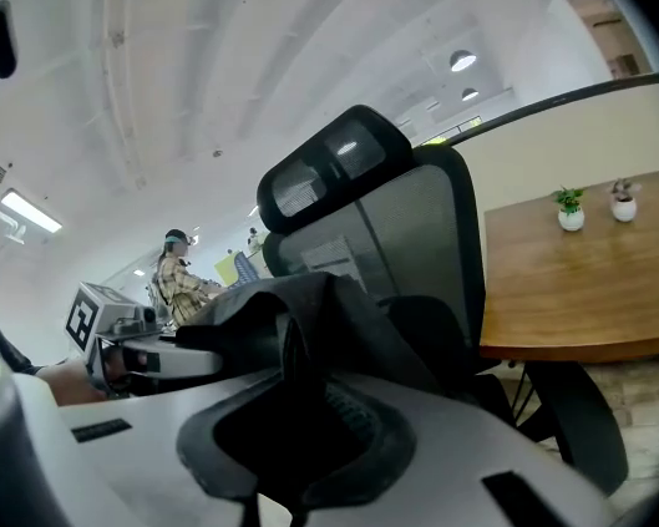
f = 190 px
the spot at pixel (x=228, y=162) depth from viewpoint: 133.8in
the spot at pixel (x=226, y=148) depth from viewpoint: 120.1in
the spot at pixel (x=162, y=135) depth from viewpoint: 74.6in
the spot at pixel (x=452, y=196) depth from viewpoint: 12.8in
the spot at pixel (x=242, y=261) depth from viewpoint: 53.3in
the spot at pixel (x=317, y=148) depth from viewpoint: 15.4in
